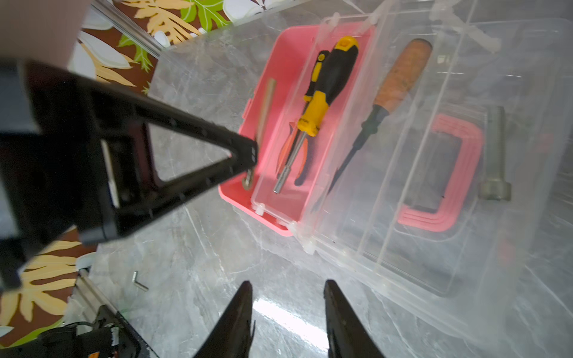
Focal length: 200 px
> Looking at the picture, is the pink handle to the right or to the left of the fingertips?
right
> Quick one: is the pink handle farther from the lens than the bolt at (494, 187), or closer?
farther
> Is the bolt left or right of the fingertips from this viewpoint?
right
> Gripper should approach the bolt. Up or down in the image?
up
